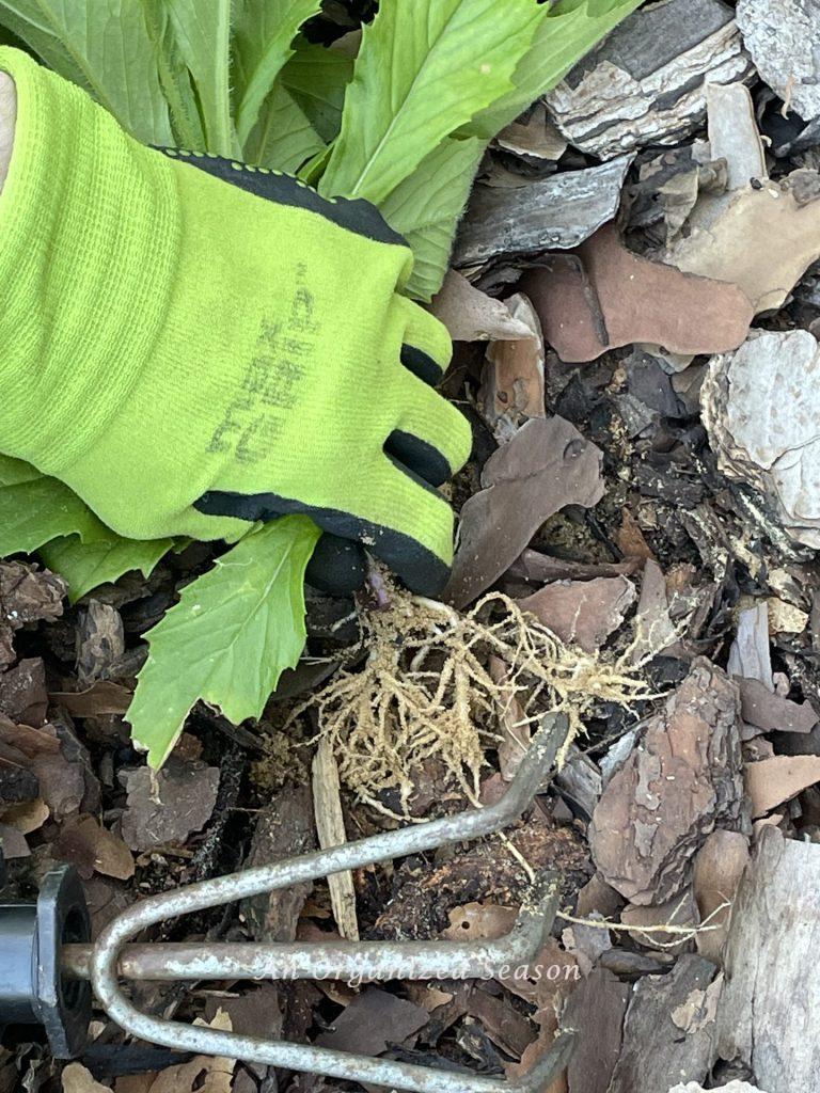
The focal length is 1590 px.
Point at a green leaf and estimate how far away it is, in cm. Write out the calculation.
Position in the image: (226, 636)
Opposite edges: (143, 745), (312, 522)
Size in the image = √((312 − 143)² + (745 − 522)²) = 280 px
Physical size ≈ 7.9 cm
Depth = focal length × physical size / size in the image = 1590 × 7.9 / 280 = 44.9 cm
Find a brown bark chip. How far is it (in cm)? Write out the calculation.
Position in the image: (673, 789)
Opposite edges: (623, 895), (725, 676)
Size in the image = √((725 − 623)² + (895 − 676)²) = 242 px
Physical size ≈ 7.0 cm
Depth = focal length × physical size / size in the image = 1590 × 7.0 / 242 = 46.0 cm
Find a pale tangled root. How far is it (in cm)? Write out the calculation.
Position in the image: (454, 690)
Opposite edges: (319, 723), (631, 647)
Size in the image = √((631 − 319)² + (723 − 647)²) = 321 px
Physical size ≈ 9.9 cm
Depth = focal length × physical size / size in the image = 1590 × 9.9 / 321 = 49.0 cm
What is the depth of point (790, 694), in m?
0.493
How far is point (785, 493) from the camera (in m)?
0.469
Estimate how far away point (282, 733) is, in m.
0.495
